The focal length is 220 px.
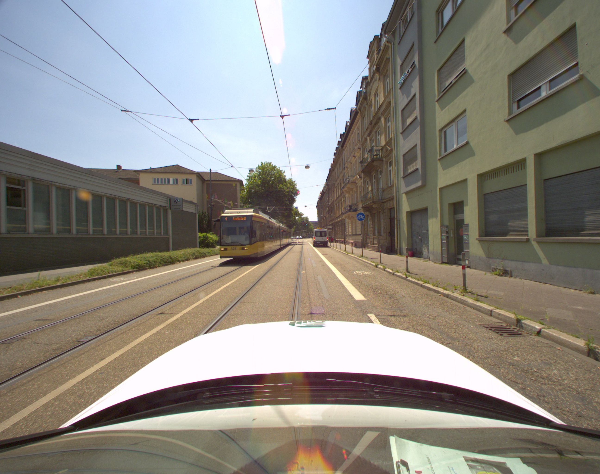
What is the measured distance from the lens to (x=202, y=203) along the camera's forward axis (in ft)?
157

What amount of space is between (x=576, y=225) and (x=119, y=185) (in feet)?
77.3

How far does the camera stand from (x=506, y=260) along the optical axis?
23.6 feet

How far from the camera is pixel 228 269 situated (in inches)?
427

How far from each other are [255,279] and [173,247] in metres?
19.2

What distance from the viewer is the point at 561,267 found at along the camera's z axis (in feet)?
18.6

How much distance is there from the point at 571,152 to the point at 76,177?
71.8 feet

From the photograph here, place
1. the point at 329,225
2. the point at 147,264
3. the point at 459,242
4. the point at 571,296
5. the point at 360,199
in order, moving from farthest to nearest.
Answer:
the point at 329,225, the point at 360,199, the point at 147,264, the point at 459,242, the point at 571,296

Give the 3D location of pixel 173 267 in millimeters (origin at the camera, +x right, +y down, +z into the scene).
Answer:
(-7150, 1748, 12301)

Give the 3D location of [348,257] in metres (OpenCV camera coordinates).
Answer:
(3.11, 1.53, 15.76)

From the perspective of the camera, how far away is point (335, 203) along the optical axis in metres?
44.9

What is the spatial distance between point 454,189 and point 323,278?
6.99 m

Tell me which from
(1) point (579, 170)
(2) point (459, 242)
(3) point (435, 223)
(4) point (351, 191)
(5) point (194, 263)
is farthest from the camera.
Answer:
(4) point (351, 191)

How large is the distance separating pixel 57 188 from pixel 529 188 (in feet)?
69.2

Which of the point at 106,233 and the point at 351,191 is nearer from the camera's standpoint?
the point at 106,233

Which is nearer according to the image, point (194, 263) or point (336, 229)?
point (194, 263)

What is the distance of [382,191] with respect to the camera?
59.6ft

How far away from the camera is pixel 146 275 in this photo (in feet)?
32.2

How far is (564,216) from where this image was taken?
18.9ft

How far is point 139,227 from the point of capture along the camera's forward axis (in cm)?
1865

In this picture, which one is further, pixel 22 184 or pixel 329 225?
pixel 329 225

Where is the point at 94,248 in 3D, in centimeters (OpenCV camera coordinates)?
(-1357, 81, 1452)

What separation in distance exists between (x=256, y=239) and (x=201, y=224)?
2281 cm
